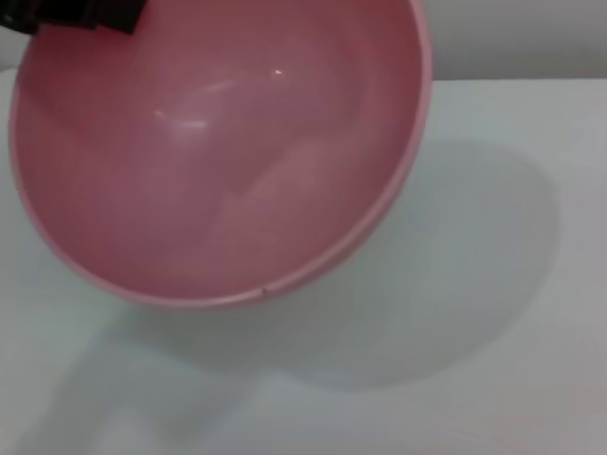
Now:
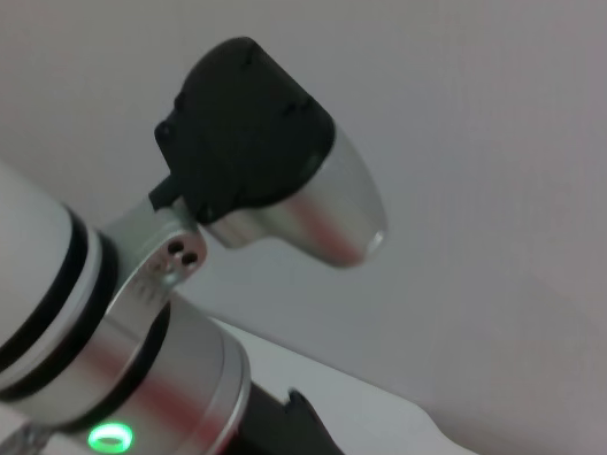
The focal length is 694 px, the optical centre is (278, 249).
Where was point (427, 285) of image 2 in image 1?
out of view
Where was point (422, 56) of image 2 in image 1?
out of view
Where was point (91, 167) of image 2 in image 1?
out of view
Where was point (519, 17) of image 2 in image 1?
out of view
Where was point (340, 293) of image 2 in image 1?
out of view
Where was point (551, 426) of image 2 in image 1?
[479, 9]
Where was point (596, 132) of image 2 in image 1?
out of view
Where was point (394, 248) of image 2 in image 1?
out of view
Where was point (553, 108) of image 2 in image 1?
out of view
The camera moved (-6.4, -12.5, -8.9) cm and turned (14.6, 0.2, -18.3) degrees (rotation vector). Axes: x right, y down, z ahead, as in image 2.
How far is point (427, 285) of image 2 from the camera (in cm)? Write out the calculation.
Same point in image 1: out of view, so can't triangulate
Depth by eye ≈ 53.7 cm
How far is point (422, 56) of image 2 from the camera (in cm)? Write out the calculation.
Same point in image 1: out of view, so can't triangulate
Depth by eye ≈ 45.7 cm
